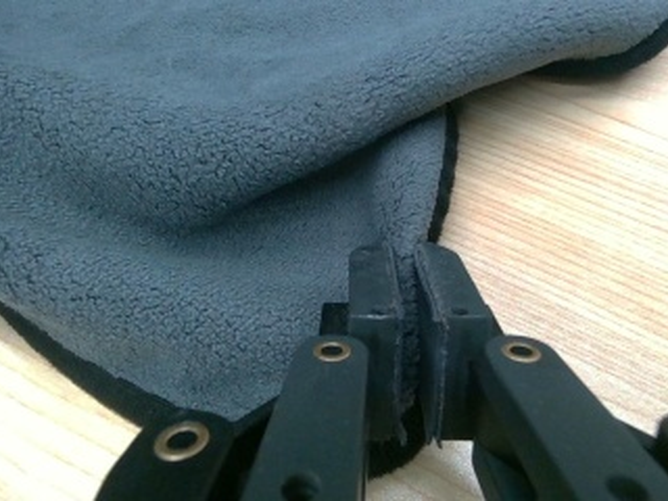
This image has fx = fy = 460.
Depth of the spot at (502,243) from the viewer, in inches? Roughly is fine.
That's 5 inches.

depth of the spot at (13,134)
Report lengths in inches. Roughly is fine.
5 inches or so.

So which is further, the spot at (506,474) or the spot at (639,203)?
The farther one is the spot at (639,203).

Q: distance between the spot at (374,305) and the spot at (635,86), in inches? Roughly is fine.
About 5 inches, straight-line.

